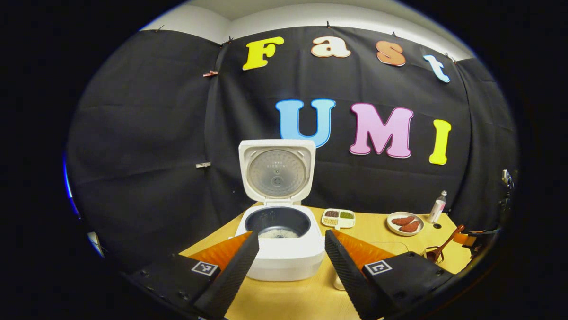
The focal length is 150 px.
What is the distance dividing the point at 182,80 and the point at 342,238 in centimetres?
110.2

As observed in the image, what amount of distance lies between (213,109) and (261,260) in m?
1.007

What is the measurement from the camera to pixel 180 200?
0.740 m

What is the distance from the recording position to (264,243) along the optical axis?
0.272m

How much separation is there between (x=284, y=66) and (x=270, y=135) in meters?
0.491

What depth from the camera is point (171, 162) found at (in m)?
0.697

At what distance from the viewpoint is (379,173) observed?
0.673 m

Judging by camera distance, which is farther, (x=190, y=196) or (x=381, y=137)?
(x=190, y=196)

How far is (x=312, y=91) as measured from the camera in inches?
28.73

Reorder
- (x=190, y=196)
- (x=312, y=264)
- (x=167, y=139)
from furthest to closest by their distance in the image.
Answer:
(x=190, y=196) > (x=167, y=139) > (x=312, y=264)

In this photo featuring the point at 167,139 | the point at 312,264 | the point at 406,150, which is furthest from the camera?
the point at 167,139

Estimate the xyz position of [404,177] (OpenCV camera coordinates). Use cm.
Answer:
(64.2, 9.9, 61.7)

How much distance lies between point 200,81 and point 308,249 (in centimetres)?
117.2

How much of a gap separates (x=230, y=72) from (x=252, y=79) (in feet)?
0.706

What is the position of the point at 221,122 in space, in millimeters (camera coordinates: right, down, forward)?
(-419, -286, 920)

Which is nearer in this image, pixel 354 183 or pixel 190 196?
pixel 354 183

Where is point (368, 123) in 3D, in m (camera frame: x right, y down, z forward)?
(0.422, -0.213, 0.658)

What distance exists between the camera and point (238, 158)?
0.946 meters

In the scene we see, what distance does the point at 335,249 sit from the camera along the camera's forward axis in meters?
0.103

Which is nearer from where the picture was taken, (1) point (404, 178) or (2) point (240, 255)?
(2) point (240, 255)

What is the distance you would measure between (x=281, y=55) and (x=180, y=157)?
93.8cm

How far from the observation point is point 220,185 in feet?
3.174

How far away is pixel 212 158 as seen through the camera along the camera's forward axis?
3.106ft
